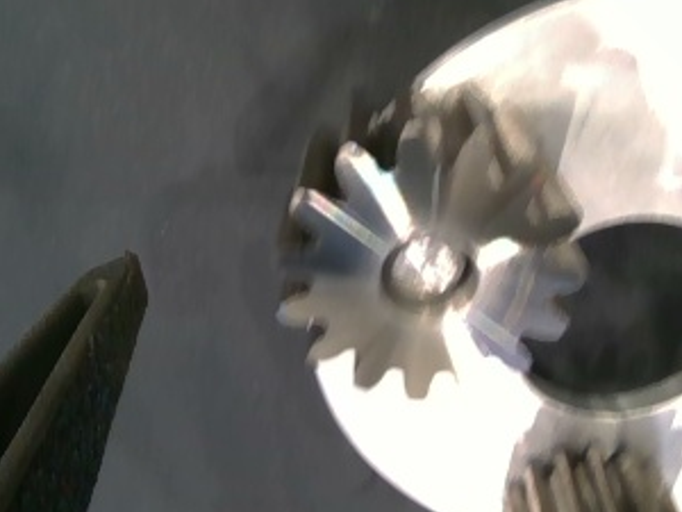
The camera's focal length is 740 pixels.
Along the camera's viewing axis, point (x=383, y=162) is 12.0cm out.
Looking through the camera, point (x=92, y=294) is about 11.0cm away.
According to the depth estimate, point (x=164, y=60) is 14.3cm from the camera.
